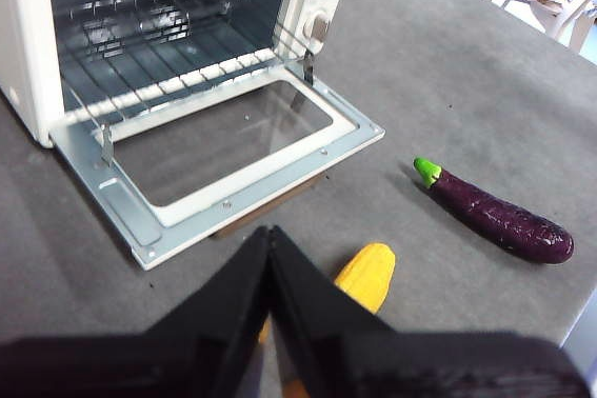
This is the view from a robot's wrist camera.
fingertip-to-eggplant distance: 0.43 m
